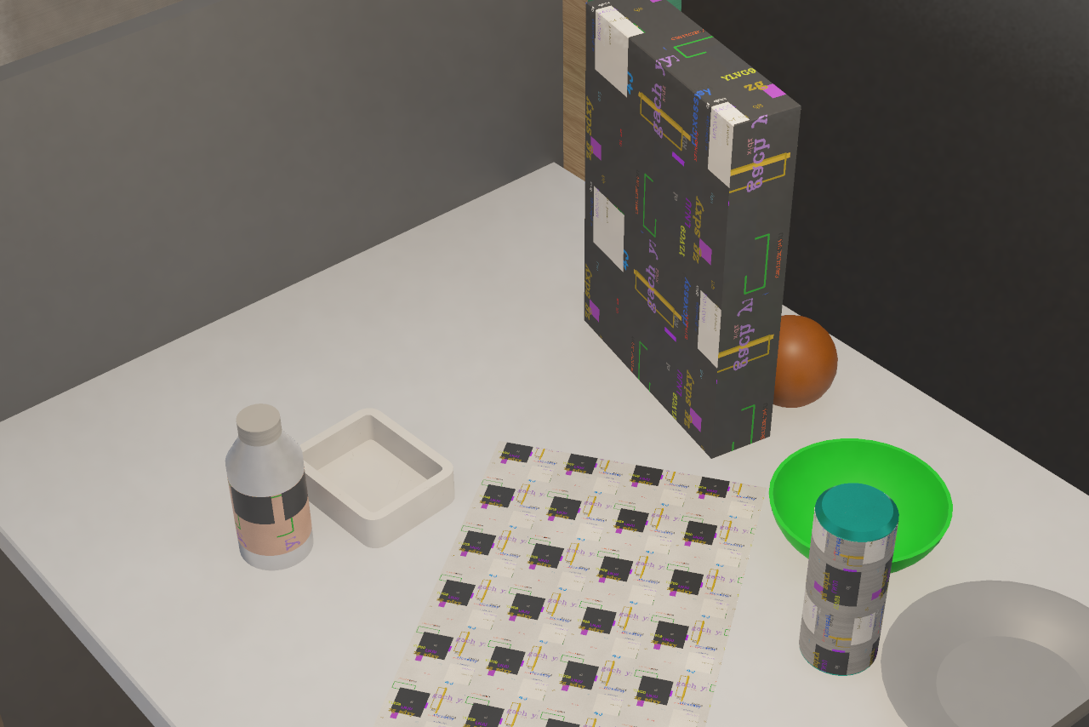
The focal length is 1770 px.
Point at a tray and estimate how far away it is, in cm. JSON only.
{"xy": [375, 477], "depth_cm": 133.9}
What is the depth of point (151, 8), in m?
3.056
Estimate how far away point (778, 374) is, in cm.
135.8
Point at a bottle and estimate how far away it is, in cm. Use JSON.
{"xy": [268, 491], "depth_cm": 122.0}
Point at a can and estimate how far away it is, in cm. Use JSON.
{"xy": [847, 578], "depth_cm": 112.4}
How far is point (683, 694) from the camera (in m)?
1.175
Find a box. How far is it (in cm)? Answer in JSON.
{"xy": [687, 216], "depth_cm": 126.8}
